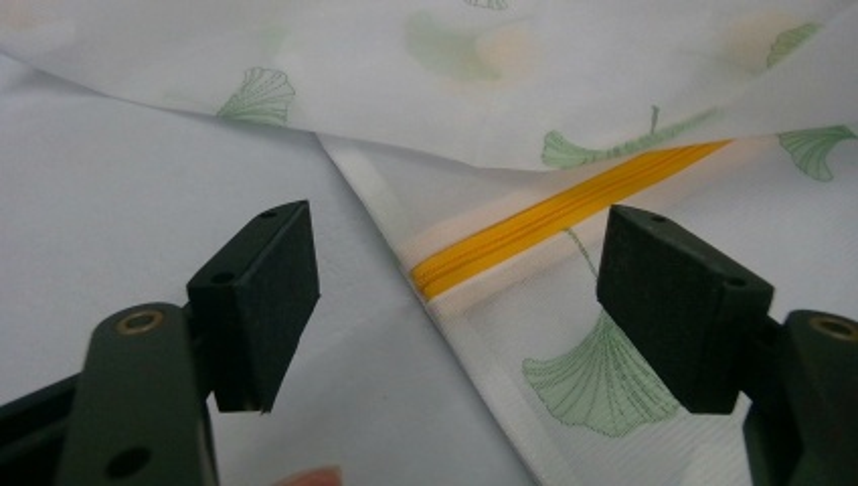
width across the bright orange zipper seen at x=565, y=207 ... 0.013 metres
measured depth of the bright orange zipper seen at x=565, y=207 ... 0.154 metres
